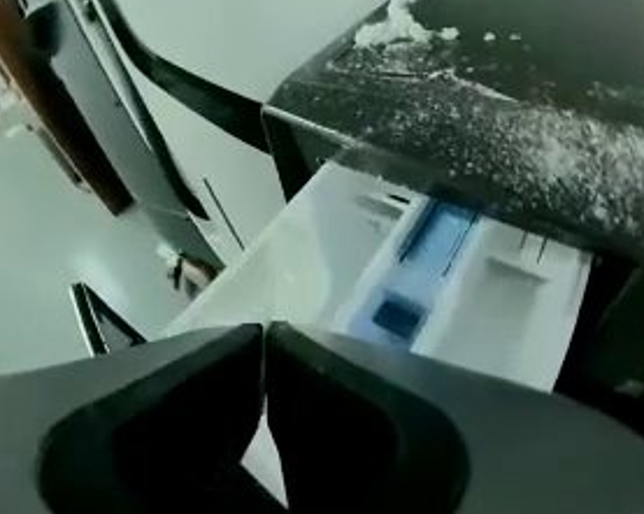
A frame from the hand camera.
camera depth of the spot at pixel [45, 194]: 168.8cm
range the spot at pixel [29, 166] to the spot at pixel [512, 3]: 279.6cm
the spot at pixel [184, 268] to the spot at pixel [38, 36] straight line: 79.1cm
